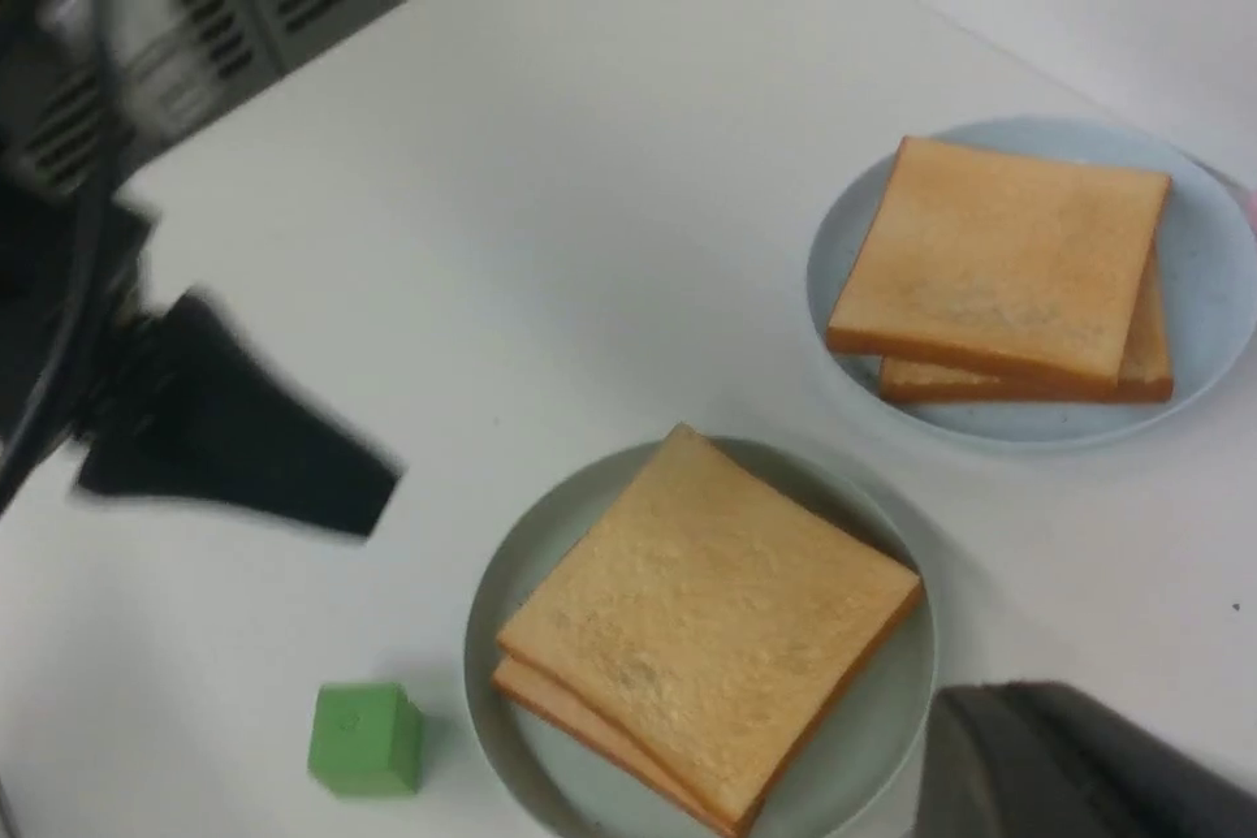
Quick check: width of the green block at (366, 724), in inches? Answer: Looks like 1.7 inches.
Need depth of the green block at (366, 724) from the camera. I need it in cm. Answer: Roughly 46.4 centimetres.
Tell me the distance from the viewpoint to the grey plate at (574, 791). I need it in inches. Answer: I'd say 18.3 inches.
